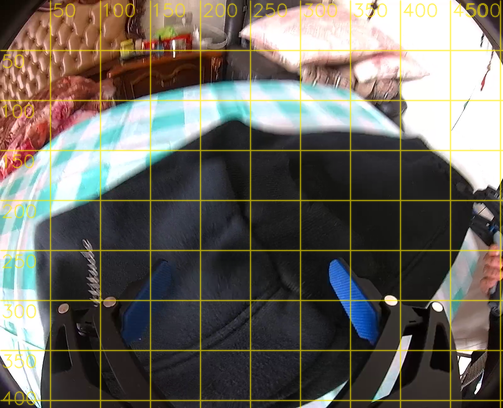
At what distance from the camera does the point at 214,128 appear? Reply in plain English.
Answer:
Looking through the camera, the point at 214,128 is about 207 mm away.
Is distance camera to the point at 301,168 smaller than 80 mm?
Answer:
No.
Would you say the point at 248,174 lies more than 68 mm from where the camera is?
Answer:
Yes.
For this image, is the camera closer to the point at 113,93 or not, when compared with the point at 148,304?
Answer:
No.
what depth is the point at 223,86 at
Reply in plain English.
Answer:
Looking through the camera, the point at 223,86 is about 371 mm away.
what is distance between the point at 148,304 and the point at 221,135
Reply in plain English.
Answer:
The point at 148,304 and the point at 221,135 sit about 182 mm from each other.
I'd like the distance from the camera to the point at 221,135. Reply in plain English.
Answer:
Looking through the camera, the point at 221,135 is about 204 mm away.
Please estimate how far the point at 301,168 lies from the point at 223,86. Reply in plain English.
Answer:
As the crow flies, the point at 301,168 to the point at 223,86 is 308 mm.
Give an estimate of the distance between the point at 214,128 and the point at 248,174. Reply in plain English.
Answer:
A straight line from the point at 214,128 to the point at 248,174 would be 87 mm long.
